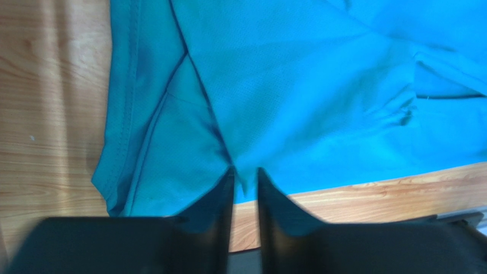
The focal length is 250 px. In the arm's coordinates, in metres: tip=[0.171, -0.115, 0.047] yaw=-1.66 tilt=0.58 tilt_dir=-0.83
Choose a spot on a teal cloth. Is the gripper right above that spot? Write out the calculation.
Teal cloth: at (322, 90)
Going straight down, the gripper lands at: (223, 142)
Gap right in the picture ≈ 0.085 m
Gap up in the picture ≈ 0.031 m
Picture right, in the arm's axes = (cos(yaw), sin(yaw)) = (cos(-1.66), sin(-1.66)) = (-0.089, -0.996)
Picture up, in the arm's axes = (-sin(yaw), cos(yaw)) = (0.996, -0.089)
Move = gap right × picture right + gap up × picture up = 0.085 × (-0.089, -0.996) + 0.031 × (0.996, -0.089) = (0.023, -0.087) m
New position = tip + move = (0.171, -0.115) + (0.023, -0.087) = (0.194, -0.202) m
Length of the move = √(0.023² + (-0.087)²) = 0.090 m
Lined up (within 0.02 m)? 0.090 ≥ 0.02, so no
